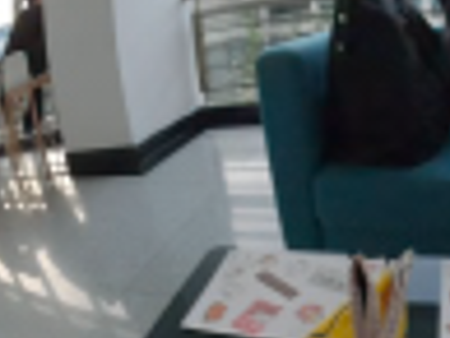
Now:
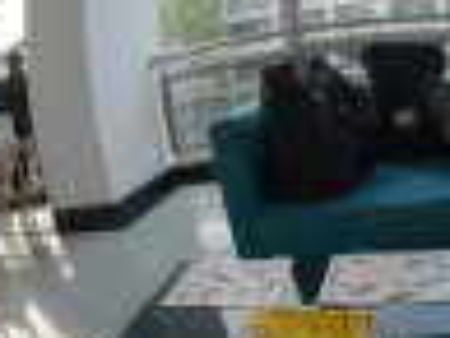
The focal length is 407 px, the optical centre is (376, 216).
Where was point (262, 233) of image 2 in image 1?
[316, 201]
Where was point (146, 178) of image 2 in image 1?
[170, 120]
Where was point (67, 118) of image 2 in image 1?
[85, 54]
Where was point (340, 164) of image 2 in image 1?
[424, 122]
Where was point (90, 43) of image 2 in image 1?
out of view
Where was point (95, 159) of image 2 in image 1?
[114, 99]
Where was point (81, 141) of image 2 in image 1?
[99, 79]
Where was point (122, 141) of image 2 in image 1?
[146, 79]
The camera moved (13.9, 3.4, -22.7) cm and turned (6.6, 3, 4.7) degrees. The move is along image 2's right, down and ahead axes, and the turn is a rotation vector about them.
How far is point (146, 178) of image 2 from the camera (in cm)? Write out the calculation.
In image 1: (170, 120)
Lens distortion: too large to triangulate
Depth by eye ≈ 266.6 cm
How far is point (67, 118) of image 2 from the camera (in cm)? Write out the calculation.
In image 1: (85, 54)
Lens distortion: too large to triangulate
Depth by eye ≈ 208.5 cm
